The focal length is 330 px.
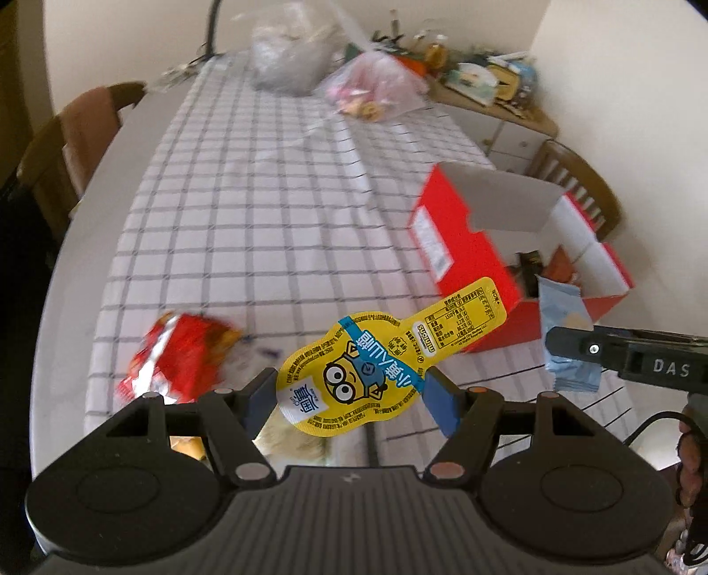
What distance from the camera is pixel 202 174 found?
42.9cm

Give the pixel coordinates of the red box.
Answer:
(468, 261)

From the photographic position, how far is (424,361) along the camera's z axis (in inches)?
5.80

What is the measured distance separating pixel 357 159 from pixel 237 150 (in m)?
0.199

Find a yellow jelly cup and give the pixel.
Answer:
(354, 380)

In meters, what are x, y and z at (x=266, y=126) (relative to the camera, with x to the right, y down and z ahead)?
(-0.157, -0.313, 0.548)

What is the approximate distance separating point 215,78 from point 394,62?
0.450 meters

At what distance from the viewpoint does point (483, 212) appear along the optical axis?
461 mm

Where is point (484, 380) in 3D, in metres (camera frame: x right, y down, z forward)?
(0.145, 0.093, 0.331)

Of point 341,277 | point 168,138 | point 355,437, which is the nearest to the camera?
point 355,437

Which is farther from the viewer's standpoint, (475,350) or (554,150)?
(554,150)

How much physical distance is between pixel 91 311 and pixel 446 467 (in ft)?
1.189

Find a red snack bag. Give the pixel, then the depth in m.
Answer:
(176, 354), 0.232 m

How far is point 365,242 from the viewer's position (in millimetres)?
414

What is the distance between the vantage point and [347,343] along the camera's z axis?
149mm

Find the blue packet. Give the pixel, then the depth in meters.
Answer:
[566,306], 0.200 meters

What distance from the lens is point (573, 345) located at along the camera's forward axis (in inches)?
6.57

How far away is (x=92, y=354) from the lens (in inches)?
9.73

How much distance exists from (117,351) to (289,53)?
669 mm

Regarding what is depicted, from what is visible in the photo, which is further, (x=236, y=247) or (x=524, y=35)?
(x=524, y=35)

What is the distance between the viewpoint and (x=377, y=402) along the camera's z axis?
14.3cm
